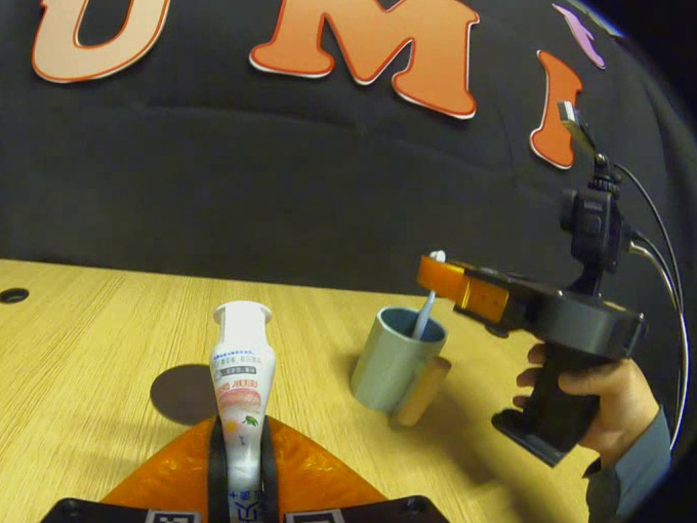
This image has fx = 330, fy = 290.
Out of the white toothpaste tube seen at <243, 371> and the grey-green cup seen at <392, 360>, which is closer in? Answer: The white toothpaste tube
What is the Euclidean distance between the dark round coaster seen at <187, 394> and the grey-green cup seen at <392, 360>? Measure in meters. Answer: 0.207 m
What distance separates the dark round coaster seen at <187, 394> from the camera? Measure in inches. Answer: 10.7 in
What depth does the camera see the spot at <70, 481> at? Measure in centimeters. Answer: 12.4 cm
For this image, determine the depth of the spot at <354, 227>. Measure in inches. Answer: 22.1 in
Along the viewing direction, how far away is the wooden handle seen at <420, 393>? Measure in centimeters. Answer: 28.1 cm
